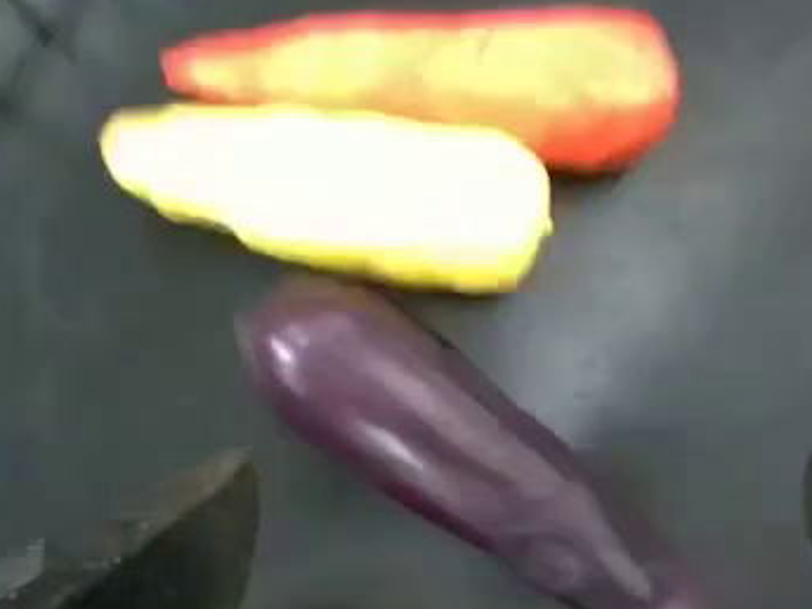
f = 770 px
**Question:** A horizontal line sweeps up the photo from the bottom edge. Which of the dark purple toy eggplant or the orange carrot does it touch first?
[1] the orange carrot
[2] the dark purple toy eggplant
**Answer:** 2

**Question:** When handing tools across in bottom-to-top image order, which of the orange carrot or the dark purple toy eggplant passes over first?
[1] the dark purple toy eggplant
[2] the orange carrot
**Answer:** 1

